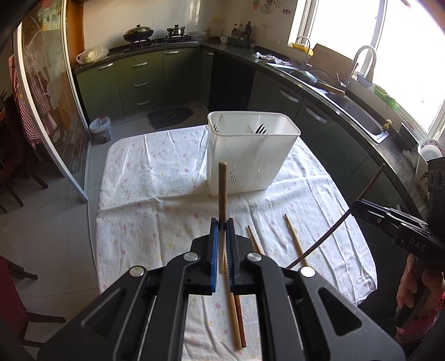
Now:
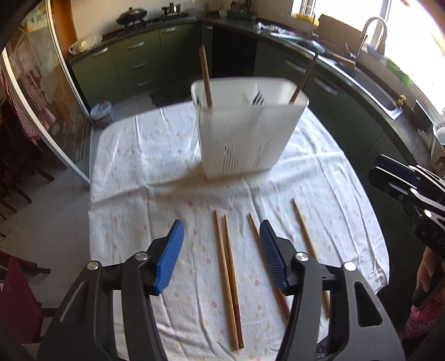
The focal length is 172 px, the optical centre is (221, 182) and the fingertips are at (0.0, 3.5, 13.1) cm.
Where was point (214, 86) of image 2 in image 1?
[226, 116]
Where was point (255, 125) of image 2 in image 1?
[256, 151]
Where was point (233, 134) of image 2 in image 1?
[238, 157]
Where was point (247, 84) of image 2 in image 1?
[252, 116]
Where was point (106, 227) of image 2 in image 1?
[115, 234]
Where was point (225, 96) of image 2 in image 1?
[233, 125]
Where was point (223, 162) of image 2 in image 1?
[227, 182]
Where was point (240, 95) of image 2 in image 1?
[245, 124]
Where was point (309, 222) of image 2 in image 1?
[299, 234]
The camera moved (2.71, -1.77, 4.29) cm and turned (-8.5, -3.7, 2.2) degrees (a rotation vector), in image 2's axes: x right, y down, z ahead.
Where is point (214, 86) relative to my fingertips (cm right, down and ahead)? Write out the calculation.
Match in image 1: (226, 116)
Lens distortion: large, but it has little effect on this depth
Corrected for the turn = (226, 116) rotated by (8.5, 3.7, -2.2) degrees = (235, 84)
Parallax in x = 235 - 214 = 21 px
Pixels from centre = 235 - 221 = 14 px
Depth = (focal length * move right - pixels from centre * move ahead) / parallax = (172 * 2.71 - 14 * 4.29) / 21 = (466.12 - 60.06) / 21 = 406.06 / 21 = 19.3 cm
Right of the camera: about -0.8 cm
Down from the camera: about -12.1 cm
From the fingertips = (right, down, depth) - fingertips = (-0.8, -12.1, 19.3) - (0.0, 3.5, 13.1) = (-0.8, -15.6, 6.2) cm
Would closing now pinch that exact spot? no
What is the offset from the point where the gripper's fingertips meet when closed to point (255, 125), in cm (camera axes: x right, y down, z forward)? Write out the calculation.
Match in image 1: (256, 151)
Lens distortion: small
Corrected for the turn = (256, 151) rotated by (8.5, 3.7, -2.2) degrees = (268, 121)
Parallax in x = 268 - 255 = 13 px
Pixels from centre = 268 - 221 = 47 px
Depth = (focal length * move right - pixels from centre * move ahead) / parallax = (172 * 2.71 - 47 * 4.29) / 13 = (466.12 - 201.63) / 13 = 264.49 / 13 = 20.3 cm
Right of the camera: about 4.3 cm
Down from the camera: about -7.0 cm
From the fingertips = (right, down, depth) - fingertips = (4.3, -7.0, 20.3) - (0.0, 3.5, 13.1) = (4.3, -10.5, 7.2) cm
Would closing now pinch that exact spot? no
